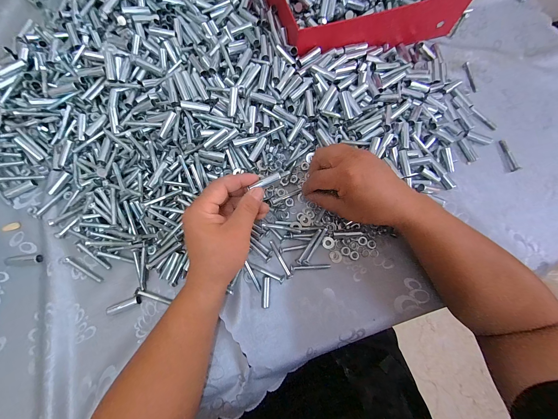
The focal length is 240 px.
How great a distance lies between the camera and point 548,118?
1.331ft

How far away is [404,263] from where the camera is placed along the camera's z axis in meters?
0.339

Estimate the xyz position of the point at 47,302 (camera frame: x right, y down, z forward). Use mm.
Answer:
(-297, 119, 307)

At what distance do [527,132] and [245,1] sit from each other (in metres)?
0.515

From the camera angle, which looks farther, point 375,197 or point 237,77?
point 237,77

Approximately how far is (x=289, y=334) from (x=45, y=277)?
0.330 meters

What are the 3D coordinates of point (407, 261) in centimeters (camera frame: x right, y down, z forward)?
(18.2, 7.4, 33.9)

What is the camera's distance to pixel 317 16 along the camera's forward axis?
1.261 ft

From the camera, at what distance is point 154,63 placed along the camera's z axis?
0.372 metres

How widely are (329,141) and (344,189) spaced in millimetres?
109

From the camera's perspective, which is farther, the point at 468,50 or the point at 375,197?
the point at 468,50

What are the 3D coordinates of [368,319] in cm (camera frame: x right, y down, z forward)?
(11.9, 14.8, 32.1)

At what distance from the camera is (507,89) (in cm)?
40.9

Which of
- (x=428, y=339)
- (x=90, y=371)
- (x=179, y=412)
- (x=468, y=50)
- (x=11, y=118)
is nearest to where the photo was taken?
(x=179, y=412)

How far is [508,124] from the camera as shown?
0.390 meters

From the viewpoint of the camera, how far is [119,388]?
0.238m

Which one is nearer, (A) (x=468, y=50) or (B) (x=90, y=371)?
(B) (x=90, y=371)

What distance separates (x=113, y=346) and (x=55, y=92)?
0.365m

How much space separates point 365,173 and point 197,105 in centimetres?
24.9

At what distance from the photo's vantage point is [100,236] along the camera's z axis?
1.059 ft

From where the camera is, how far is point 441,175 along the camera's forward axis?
358 millimetres

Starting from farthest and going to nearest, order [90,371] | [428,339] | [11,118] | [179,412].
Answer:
[428,339]
[11,118]
[90,371]
[179,412]

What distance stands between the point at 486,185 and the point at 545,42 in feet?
1.024
